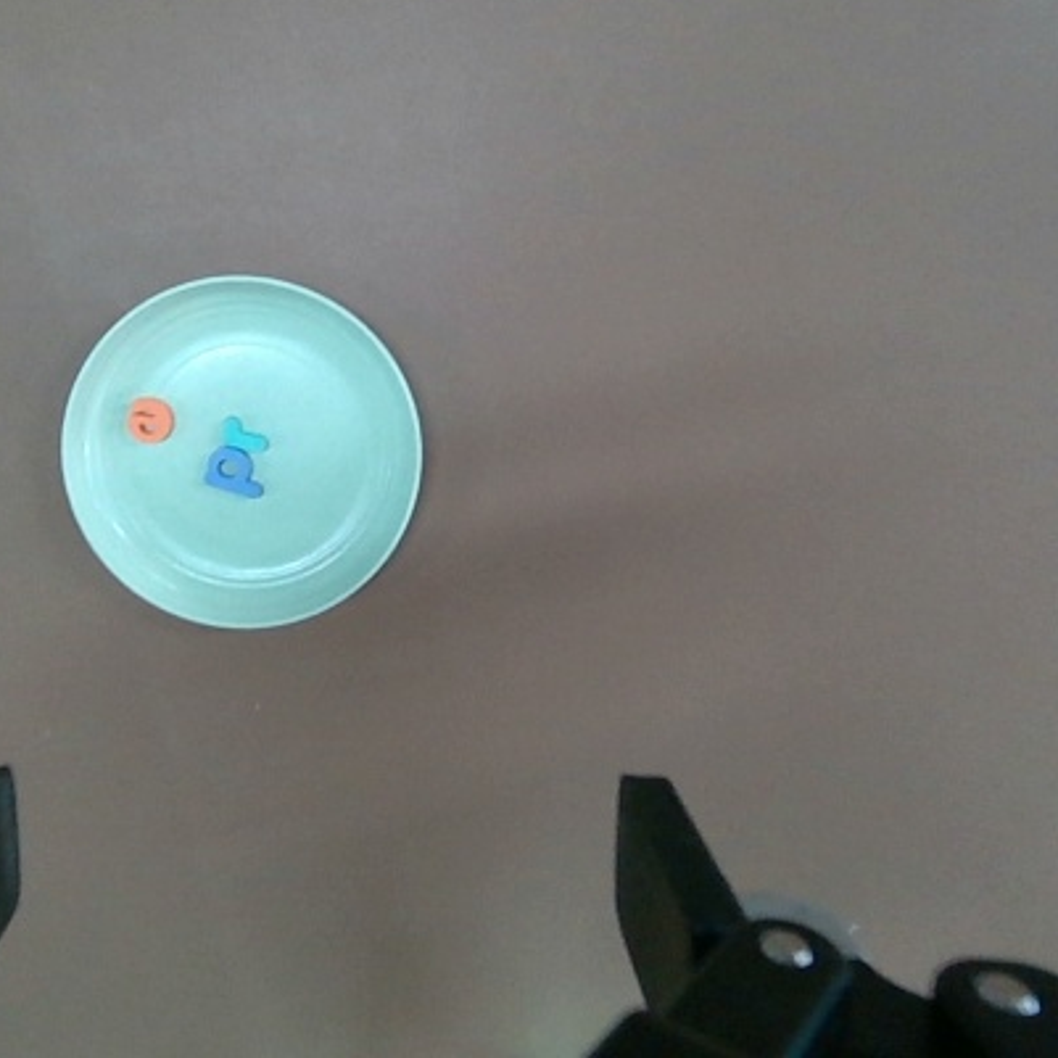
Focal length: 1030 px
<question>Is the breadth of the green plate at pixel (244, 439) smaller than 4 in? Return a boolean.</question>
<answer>false</answer>
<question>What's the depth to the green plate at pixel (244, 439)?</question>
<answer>23.1 in</answer>
